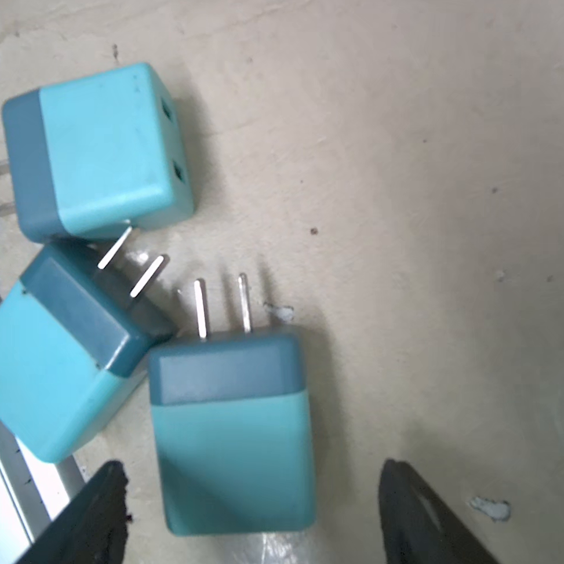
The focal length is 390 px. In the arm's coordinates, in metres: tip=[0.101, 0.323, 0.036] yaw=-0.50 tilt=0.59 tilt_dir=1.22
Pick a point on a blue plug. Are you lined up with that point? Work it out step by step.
Blue plug: pixel (228, 395)
Spot straight below the gripper: (258, 485)
Error right in the picture ≈ -0.007 m
Error up in the picture ≈ 0.020 m
Picture right, in the arm's axes = (cos(yaw), sin(yaw)) = (cos(-0.50), sin(-0.50)) = (0.878, -0.479)
Picture up, in the arm's axes = (-sin(yaw), cos(yaw)) = (0.479, 0.878)
Move = error right · picture right + error up · picture up = -0.007 · (0.878, -0.479) + 0.020 · (0.479, 0.878) = (0.003, 0.021) m
Goal = tip + move = (0.101, 0.323) + (0.003, 0.021) = (0.104, 0.344) m
Distance to move = √(0.003² + 0.021²) = 0.021 m
Lined up (within 0.02 m)? 0.021 ≥ 0.02, so no
